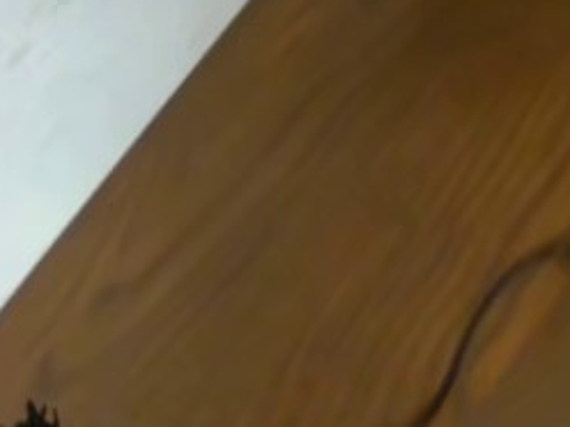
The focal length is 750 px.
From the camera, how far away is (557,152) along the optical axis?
1.553ft

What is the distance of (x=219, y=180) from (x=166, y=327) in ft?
0.378

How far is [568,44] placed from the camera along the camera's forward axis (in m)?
0.492

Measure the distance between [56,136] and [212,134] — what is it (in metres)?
0.112

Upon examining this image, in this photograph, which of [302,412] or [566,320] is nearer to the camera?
[566,320]

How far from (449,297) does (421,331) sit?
2.9 cm

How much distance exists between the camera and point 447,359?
46.6 centimetres

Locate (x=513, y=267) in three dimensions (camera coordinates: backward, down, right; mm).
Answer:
(-464, 35, 147)

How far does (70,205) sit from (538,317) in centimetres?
38.0

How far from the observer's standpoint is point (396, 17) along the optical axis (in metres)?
0.563

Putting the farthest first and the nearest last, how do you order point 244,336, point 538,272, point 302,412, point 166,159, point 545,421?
point 166,159, point 244,336, point 302,412, point 538,272, point 545,421

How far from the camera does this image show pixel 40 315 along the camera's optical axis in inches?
24.44

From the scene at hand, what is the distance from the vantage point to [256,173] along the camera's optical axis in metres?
0.573

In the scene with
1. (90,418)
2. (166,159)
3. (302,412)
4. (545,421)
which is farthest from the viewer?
(166,159)

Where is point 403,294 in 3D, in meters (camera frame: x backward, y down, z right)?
(-0.492, 0.054, 0.080)

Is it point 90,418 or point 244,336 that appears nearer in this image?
point 244,336

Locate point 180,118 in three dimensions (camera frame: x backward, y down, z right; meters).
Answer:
(-0.623, -0.077, -0.081)

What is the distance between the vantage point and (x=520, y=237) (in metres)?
0.467

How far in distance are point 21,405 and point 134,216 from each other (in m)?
0.161

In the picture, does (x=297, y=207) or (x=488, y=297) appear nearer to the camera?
(x=488, y=297)

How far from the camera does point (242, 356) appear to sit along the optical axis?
1.741 feet

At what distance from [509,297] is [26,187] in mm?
364

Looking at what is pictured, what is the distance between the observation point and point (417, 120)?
1.730 feet
